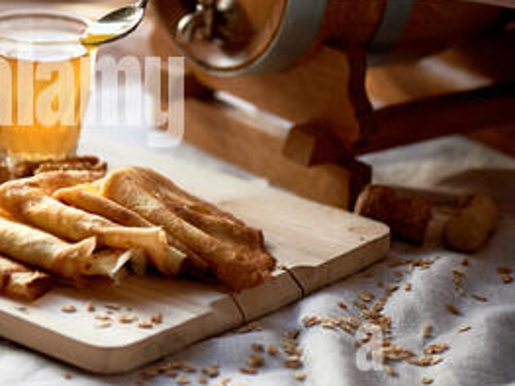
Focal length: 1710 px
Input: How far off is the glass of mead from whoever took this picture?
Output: Close to 106.0 cm.
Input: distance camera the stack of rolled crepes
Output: That's 93.1 cm.
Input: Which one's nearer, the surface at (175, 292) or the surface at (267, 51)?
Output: The surface at (175, 292) is closest.
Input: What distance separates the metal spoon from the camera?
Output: Approximately 103.5 cm.
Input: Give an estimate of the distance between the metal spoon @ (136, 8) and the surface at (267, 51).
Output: Looks like 9.8 cm.
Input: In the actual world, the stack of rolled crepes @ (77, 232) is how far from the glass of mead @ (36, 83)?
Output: Around 15.7 cm.
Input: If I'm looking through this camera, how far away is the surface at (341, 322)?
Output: Approximately 93.4 cm.
